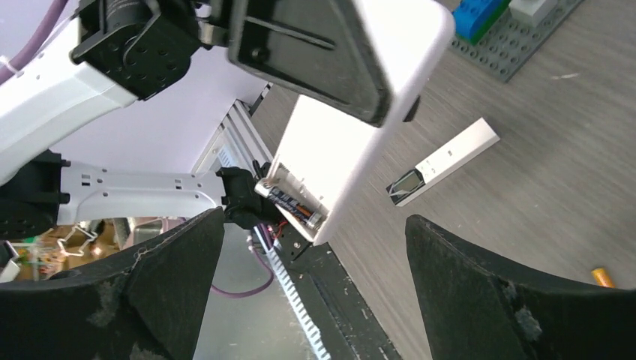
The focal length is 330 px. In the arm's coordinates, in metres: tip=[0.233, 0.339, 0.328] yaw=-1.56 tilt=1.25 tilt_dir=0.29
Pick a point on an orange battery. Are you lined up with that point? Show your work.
Orange battery: pixel (599, 273)
Spot straight below the gripper: (484, 249)
Error right in the image: about 0.101 m
Error up in the image: about -0.026 m
Image right, in the arm's axes = (cos(yaw), sin(yaw)) = (cos(-1.56), sin(-1.56)) = (0.011, -1.000)
Image up, in the arm's axes = (-sin(yaw), cos(yaw)) = (1.000, 0.011)
Move = error right * image right + error up * image up = 0.101 * (0.011, -1.000) + (-0.026) * (1.000, 0.011) = (-0.025, -0.101) m
Goal = tip + move = (0.233, 0.339) + (-0.025, -0.101) = (0.208, 0.238) m
Distance to move = sqrt((-0.025)^2 + (-0.101)^2) = 0.104 m
Lined up (within 0.02 m)? 0.104 >= 0.02, so no
